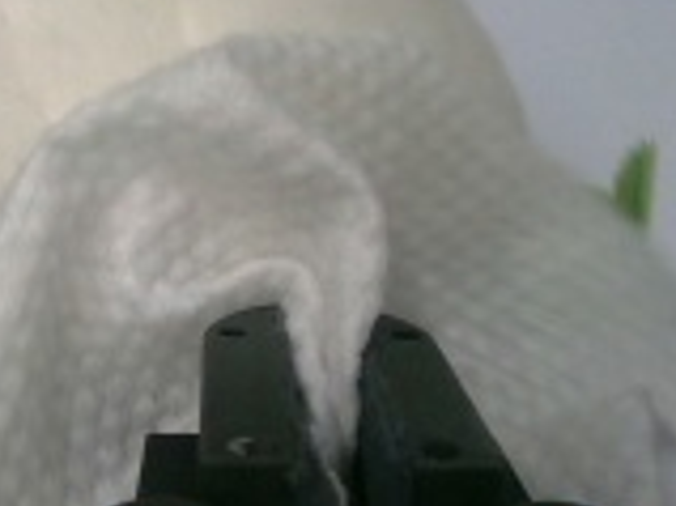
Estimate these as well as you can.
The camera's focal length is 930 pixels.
What's the camera depth reading for the spot at pixel (614, 469) (millimeters)? No need to be exact.
=> 132mm
How far is the spot at pixel (355, 74) located from the spot at pixel (214, 495) (millimeters)? No need to be exact.
=> 68mm
Which of the spot at pixel (227, 278) or the spot at pixel (669, 61) is the shorter distance from the camera?
=> The spot at pixel (227, 278)
